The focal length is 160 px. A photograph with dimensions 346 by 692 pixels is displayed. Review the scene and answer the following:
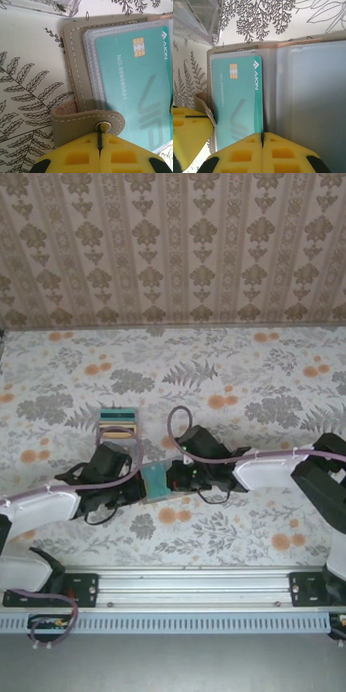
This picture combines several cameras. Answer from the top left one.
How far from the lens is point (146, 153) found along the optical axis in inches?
2.53

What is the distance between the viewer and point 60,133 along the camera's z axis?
3.09 inches

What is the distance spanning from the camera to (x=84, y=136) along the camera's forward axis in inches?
3.36

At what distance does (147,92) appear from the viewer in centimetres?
10.1

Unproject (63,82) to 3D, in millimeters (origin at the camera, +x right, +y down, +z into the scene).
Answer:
(-13, -2, 86)

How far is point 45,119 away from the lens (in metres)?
0.085

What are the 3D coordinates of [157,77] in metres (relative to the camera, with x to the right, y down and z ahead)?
(0.048, -0.006, 0.102)

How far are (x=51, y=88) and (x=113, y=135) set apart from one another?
0.042 metres

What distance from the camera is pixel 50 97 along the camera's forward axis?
0.085 meters

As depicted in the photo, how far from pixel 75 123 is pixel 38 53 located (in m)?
0.039

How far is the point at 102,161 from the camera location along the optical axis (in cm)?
6.1

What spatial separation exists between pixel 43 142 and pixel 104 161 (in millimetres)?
39

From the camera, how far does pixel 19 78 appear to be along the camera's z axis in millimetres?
77

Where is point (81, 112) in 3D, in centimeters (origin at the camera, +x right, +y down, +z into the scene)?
(-0.2, 1.3, 7.9)

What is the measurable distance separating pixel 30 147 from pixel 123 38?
0.256 ft

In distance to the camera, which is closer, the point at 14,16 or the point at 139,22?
the point at 14,16

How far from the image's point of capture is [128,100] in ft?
0.313

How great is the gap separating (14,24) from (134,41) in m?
0.065

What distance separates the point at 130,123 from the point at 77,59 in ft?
0.170

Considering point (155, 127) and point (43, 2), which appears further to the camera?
point (155, 127)
